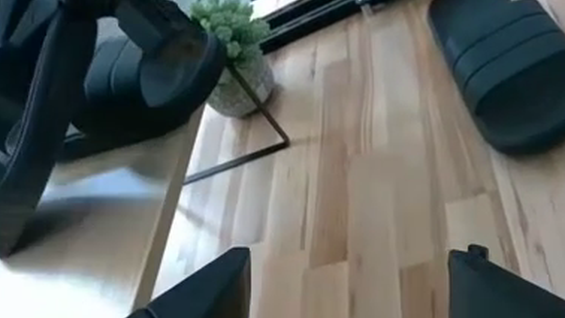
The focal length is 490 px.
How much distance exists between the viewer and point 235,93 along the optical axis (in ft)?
1.989

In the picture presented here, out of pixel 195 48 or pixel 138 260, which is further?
pixel 195 48

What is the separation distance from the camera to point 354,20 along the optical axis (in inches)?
26.43

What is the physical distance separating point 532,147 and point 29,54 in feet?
1.235

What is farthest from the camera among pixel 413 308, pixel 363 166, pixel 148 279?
pixel 363 166

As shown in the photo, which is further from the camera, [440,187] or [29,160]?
[440,187]

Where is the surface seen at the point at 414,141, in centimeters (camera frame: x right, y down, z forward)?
(13.0, -1.7, 46.8)

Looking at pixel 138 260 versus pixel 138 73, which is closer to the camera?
pixel 138 260

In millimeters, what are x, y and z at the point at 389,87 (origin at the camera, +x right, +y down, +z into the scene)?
(120, -80, 540)

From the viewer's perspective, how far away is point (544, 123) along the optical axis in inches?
14.46

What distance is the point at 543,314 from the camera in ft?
0.227

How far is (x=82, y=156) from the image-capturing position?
0.464 metres

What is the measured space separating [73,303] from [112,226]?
0.062 metres

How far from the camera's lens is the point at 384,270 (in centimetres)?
39.3

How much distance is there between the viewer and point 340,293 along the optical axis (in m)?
0.404

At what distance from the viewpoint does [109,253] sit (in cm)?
35.3

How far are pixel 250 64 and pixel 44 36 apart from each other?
30.3 centimetres

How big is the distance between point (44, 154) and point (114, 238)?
7.5 centimetres

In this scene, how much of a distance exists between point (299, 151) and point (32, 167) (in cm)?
28.9

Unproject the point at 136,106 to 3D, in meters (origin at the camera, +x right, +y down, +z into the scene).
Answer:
(-0.115, -0.041, 0.395)

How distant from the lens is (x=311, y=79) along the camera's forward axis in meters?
0.634

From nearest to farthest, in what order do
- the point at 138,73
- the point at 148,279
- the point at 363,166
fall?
the point at 148,279 → the point at 138,73 → the point at 363,166

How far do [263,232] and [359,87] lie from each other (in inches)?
8.10
